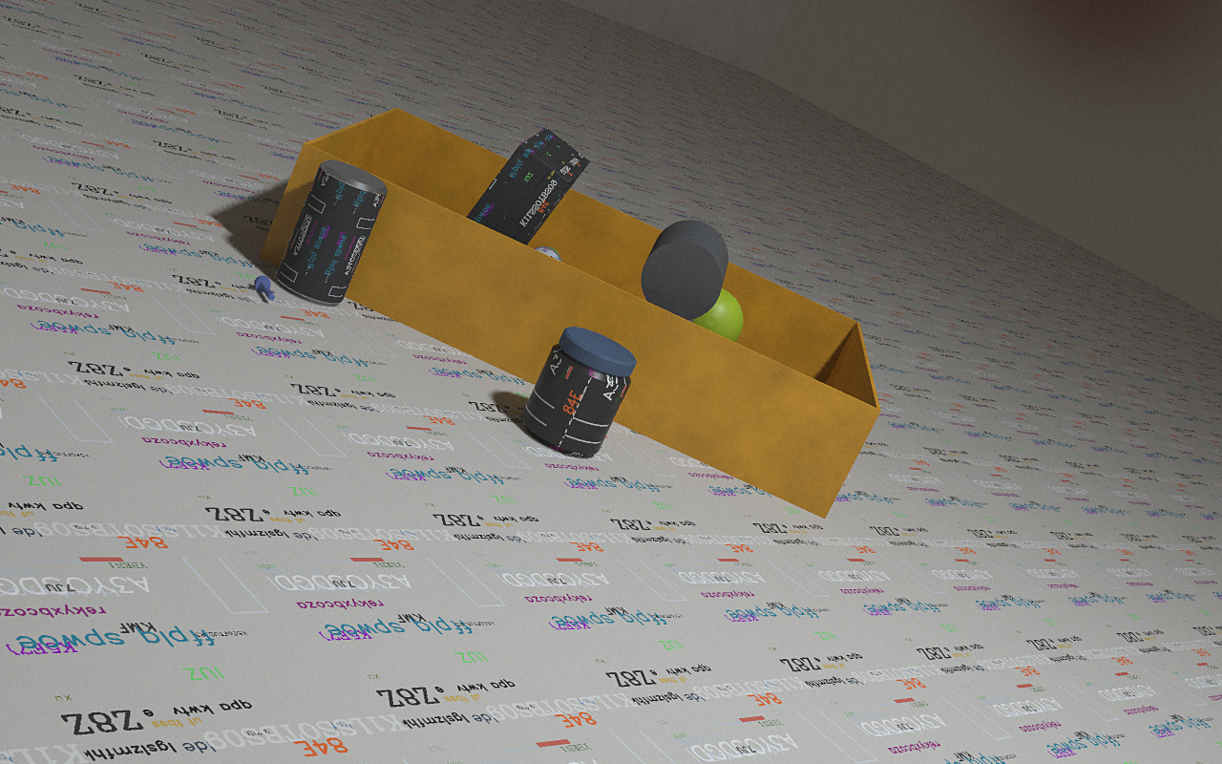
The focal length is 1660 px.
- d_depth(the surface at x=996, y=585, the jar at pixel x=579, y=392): 0.22 metres.
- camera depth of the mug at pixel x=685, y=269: 1.60 metres.
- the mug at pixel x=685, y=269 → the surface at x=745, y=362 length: 0.11 metres.
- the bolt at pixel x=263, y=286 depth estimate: 1.49 metres.
